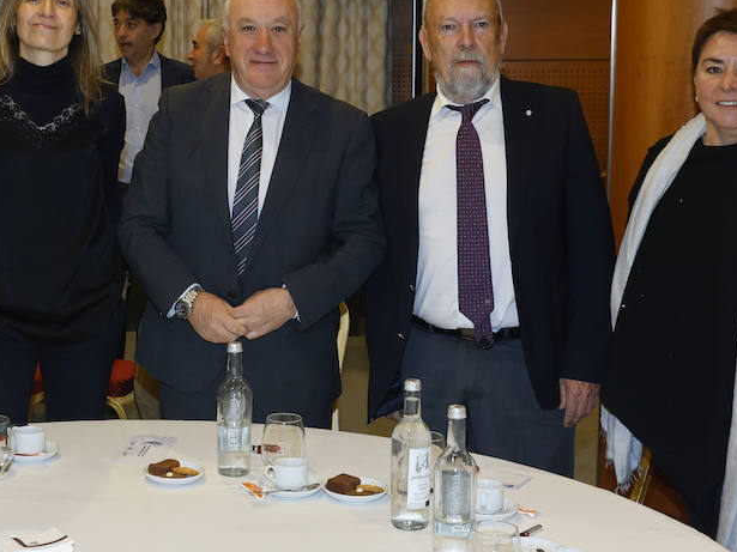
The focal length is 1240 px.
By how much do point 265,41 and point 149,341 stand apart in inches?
32.5

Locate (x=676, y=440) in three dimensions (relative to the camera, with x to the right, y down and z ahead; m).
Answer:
(0.74, 0.39, 2.97)

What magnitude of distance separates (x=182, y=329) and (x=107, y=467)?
0.72 metres

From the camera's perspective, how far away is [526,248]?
10.1 ft

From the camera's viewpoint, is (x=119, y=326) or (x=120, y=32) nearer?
(x=119, y=326)

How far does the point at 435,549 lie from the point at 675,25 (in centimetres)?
227

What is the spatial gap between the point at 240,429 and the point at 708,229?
50.4 inches

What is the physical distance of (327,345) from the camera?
3.18 metres

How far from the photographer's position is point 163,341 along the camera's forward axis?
3127 millimetres

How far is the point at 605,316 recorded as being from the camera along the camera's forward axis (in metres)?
3.15

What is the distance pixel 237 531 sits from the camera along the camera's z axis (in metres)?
2.08

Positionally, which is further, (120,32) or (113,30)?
(113,30)

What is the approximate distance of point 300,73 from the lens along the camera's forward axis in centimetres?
830

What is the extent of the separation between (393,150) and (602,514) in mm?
1326

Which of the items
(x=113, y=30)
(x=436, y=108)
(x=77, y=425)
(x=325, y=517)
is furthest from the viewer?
(x=113, y=30)

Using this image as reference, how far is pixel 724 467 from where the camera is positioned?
296 centimetres

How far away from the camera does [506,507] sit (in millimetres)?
2171

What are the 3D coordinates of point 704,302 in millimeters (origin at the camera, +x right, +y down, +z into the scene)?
(809, 63, 2976)

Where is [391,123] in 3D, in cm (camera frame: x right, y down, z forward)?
(6, -41, 327)

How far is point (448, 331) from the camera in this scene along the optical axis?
10.3 feet

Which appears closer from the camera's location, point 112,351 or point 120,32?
point 112,351

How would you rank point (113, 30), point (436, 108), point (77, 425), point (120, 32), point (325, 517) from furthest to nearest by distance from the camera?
point (113, 30) > point (120, 32) > point (436, 108) > point (77, 425) > point (325, 517)

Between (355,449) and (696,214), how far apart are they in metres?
1.06
